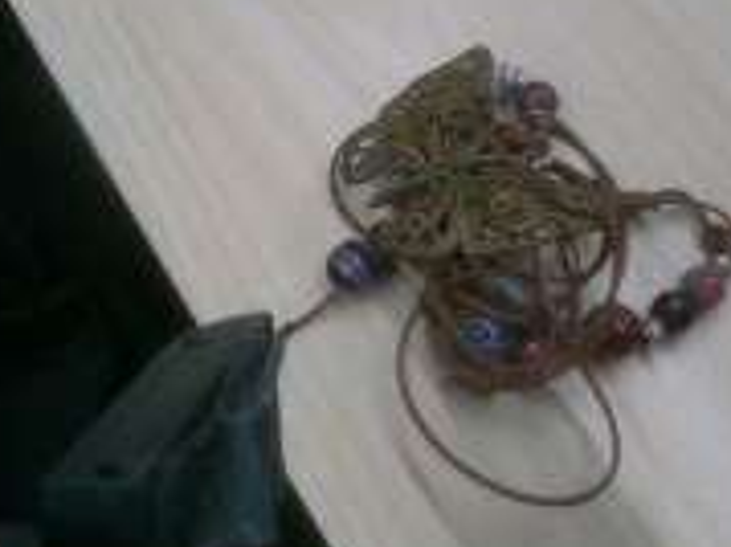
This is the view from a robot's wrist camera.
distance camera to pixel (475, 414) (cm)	15.3
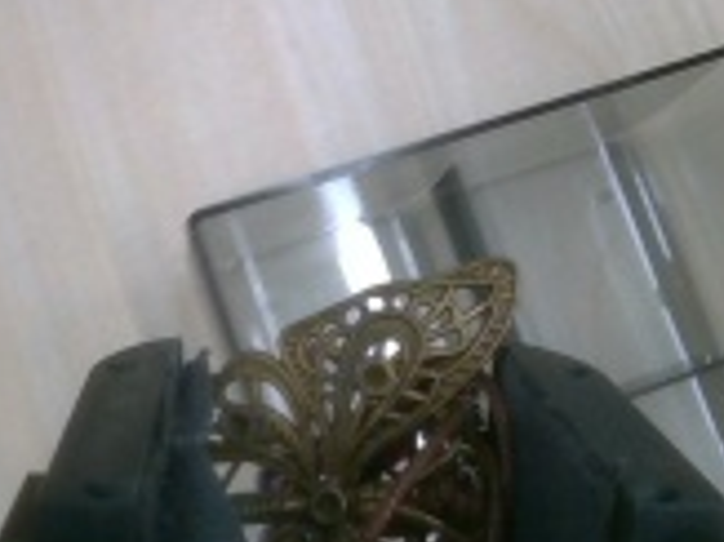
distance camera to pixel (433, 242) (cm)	24.0
